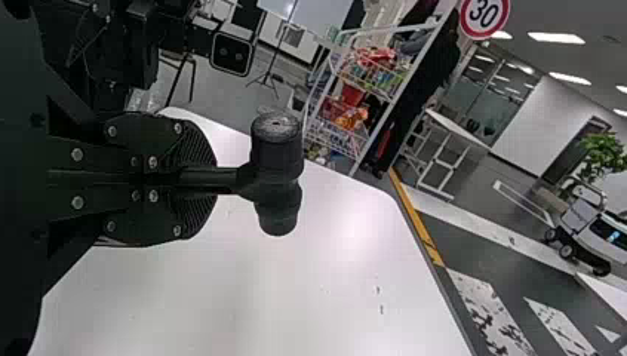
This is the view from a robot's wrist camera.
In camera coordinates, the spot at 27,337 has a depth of 0.3 ft.
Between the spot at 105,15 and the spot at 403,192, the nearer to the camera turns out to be the spot at 105,15.
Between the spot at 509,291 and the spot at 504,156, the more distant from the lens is the spot at 504,156.
